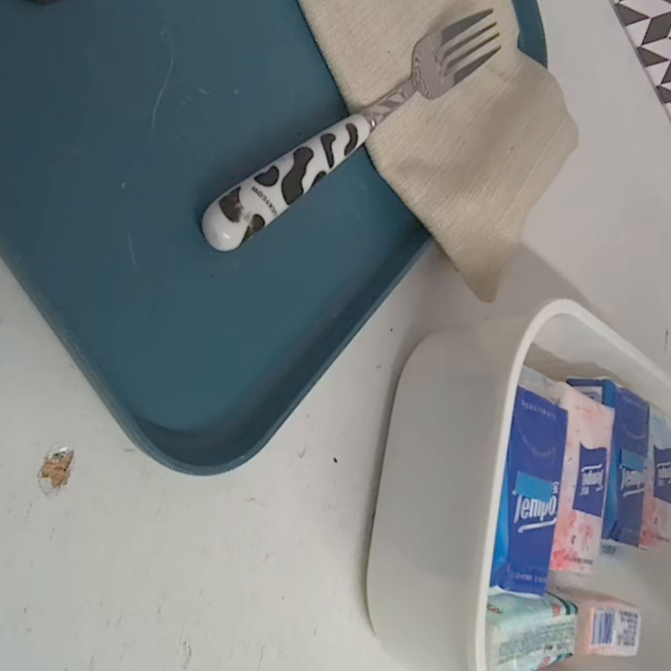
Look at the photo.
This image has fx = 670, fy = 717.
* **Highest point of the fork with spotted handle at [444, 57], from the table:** 1.1 inches.
